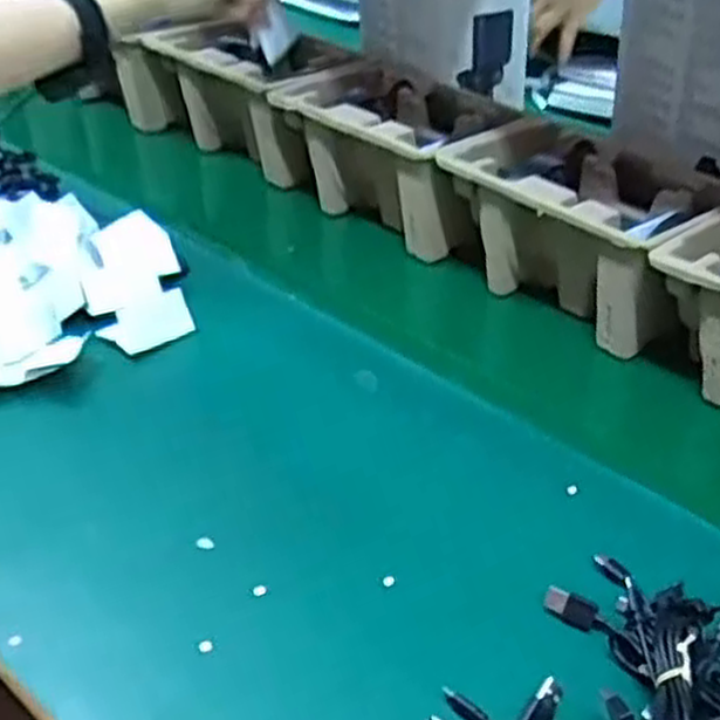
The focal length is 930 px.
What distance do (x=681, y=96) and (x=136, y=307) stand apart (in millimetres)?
496

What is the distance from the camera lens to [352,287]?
39.63 inches

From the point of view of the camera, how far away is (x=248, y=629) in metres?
0.518

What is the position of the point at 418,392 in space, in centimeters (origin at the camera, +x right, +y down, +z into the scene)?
(4.4, 2.5, 69.6)

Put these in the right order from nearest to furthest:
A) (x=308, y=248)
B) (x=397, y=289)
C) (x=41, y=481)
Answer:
1. (x=41, y=481)
2. (x=397, y=289)
3. (x=308, y=248)

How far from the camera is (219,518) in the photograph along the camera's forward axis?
60.1 centimetres

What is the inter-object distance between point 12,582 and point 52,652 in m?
0.066

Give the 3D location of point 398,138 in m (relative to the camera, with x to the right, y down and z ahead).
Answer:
(0.038, -0.189, 0.847)

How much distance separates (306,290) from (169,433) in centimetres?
40.1

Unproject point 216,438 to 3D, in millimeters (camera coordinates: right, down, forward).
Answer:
(-99, 58, 686)

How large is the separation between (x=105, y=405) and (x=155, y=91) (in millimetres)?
532

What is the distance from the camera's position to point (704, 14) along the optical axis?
0.781 m

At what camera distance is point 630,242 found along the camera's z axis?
66.7 cm

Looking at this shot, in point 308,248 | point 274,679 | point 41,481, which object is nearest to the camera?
point 274,679

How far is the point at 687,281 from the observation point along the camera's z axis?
0.638m

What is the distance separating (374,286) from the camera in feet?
3.211

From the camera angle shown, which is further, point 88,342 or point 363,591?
point 88,342

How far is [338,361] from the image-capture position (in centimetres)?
73.9

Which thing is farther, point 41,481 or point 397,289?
point 397,289

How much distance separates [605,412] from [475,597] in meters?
0.281

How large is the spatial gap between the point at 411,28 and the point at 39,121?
588 millimetres

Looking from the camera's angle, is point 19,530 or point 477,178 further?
point 477,178

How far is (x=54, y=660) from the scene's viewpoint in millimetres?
509
